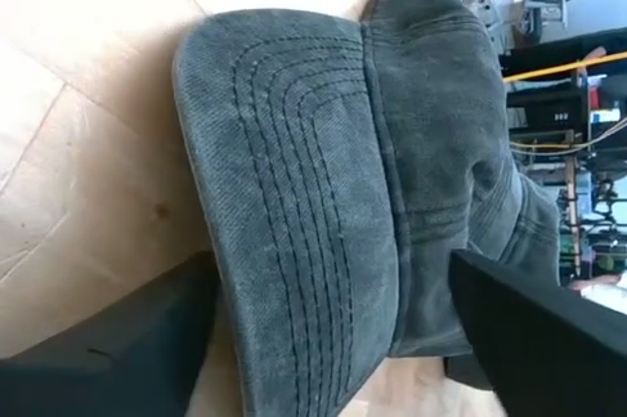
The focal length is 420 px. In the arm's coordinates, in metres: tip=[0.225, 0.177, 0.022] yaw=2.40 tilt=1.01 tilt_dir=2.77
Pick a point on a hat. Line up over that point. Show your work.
Hat: at (359, 179)
Going straight down, the gripper lands at: (321, 261)
Error right in the picture ≈ 0.021 m
Error up in the picture ≈ 0.021 m
Picture right, in the arm's axes = (cos(yaw), sin(yaw)) = (cos(2.40), sin(2.40)) = (-0.737, 0.675)
Picture up, in the arm's axes = (-sin(yaw), cos(yaw)) = (-0.675, -0.737)
Move = error right × picture right + error up × picture up = 0.021 × (-0.737, 0.675) + 0.021 × (-0.675, -0.737) = (-0.030, -0.001) m
Target = tip + move = (0.225, 0.177) + (-0.030, -0.001) = (0.195, 0.176) m
Distance to move = √((-0.030)² + (-0.001)²) = 0.030 m
Lined up before moving (within 0.02 m)? 0.030 ≥ 0.02, so no
